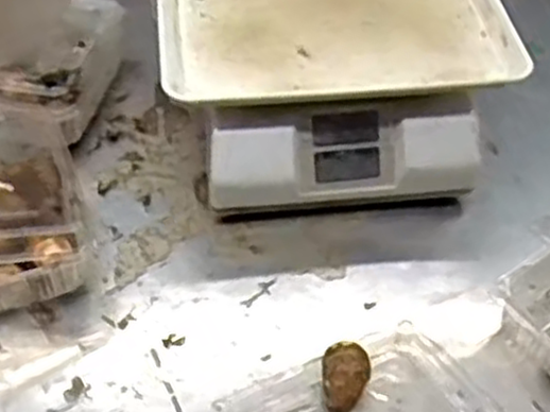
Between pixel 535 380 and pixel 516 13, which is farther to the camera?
pixel 516 13

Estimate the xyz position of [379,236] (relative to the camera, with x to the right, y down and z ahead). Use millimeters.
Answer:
(92, 27, 719)

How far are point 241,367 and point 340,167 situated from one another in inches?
7.65

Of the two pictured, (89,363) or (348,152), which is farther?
(348,152)

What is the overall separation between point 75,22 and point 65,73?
77mm

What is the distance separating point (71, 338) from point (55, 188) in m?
0.13

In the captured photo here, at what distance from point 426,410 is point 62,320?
11.42 inches

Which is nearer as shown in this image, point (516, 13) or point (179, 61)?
point (179, 61)

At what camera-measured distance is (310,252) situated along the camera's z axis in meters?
0.69

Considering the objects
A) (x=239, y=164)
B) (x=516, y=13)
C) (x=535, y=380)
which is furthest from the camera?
(x=516, y=13)

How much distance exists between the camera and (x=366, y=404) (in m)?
0.59

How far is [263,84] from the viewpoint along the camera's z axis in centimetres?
65.4

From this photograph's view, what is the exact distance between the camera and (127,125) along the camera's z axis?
2.615ft

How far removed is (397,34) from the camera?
0.72m

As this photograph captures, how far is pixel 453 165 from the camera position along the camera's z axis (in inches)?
27.82

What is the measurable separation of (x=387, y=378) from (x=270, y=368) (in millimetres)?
88

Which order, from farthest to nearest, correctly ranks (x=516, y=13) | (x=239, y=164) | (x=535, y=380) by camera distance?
(x=516, y=13)
(x=239, y=164)
(x=535, y=380)

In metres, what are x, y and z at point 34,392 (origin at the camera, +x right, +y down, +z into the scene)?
(-0.176, 0.137, 0.603)

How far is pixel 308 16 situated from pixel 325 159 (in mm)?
134

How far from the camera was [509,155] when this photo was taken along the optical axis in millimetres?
789

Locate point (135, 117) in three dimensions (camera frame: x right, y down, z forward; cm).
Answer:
(-13.5, -8.5, 80.4)

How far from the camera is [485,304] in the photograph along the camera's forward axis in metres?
0.65

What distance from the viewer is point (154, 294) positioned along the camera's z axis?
2.170 ft
